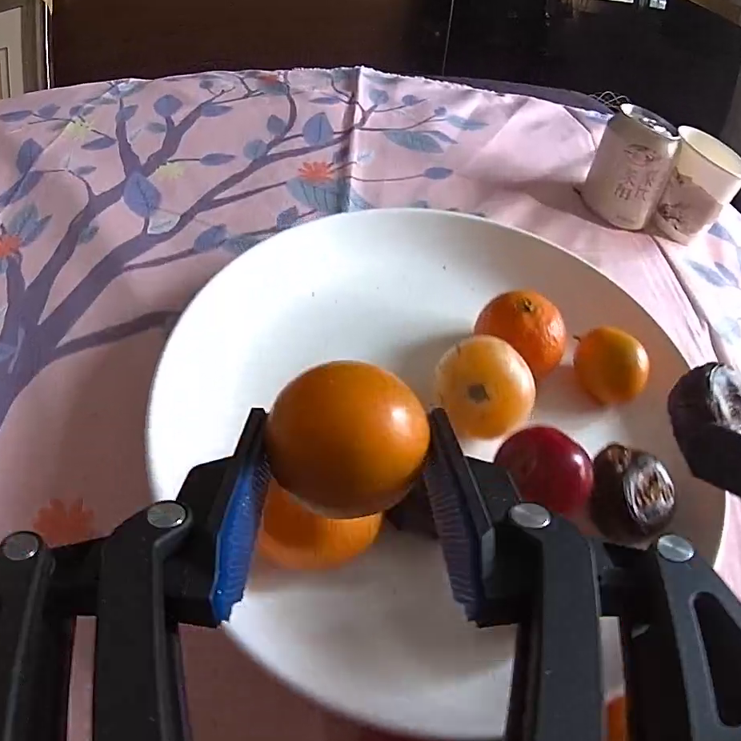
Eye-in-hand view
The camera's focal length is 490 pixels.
Is the fruit @ 346,430 too wide to fit in the gripper, which opens to 2 inches? Answer yes or no. no
The fruit @ 346,430 is the destination. Which way should the big orange @ 523,318 be pushed: left or right? left
Toward the fruit @ 346,430 in the image: is the white plate @ 373,636 moved up or down? up
Reply with right or left: which side of the big orange @ 523,318 is the white plate @ 373,636 on in the image? left
